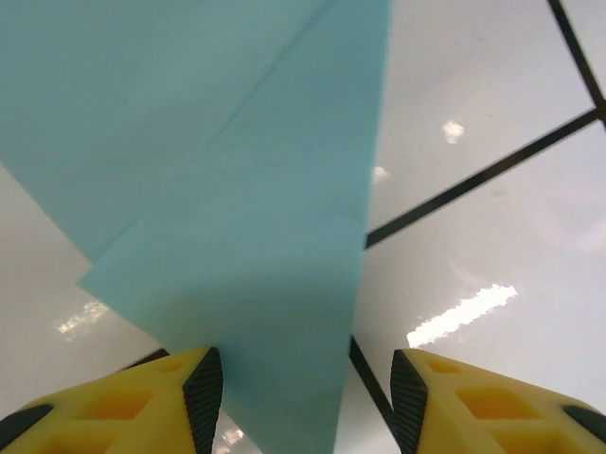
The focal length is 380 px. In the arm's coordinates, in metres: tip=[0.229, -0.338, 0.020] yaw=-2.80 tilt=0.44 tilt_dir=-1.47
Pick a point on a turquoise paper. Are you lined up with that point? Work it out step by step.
Turquoise paper: pixel (230, 253)
Where the gripper would land: (301, 346)
Gap right in the picture ≈ -0.020 m
Gap up in the picture ≈ 0.027 m
Picture right, in the arm's axes = (cos(yaw), sin(yaw)) = (cos(-2.80), sin(-2.80)) = (-0.942, -0.335)
Picture up, in the arm's axes = (-sin(yaw), cos(yaw)) = (0.335, -0.942)
Move = gap right * picture right + gap up * picture up = -0.020 * (-0.942, -0.335) + 0.027 * (0.335, -0.942) = (0.028, -0.019) m
Target = tip + move = (0.229, -0.338) + (0.028, -0.019) = (0.257, -0.357) m
Distance to move = sqrt(0.028^2 + (-0.019)^2) = 0.034 m
Lined up (within 0.02 m)? 0.034 >= 0.02, so no
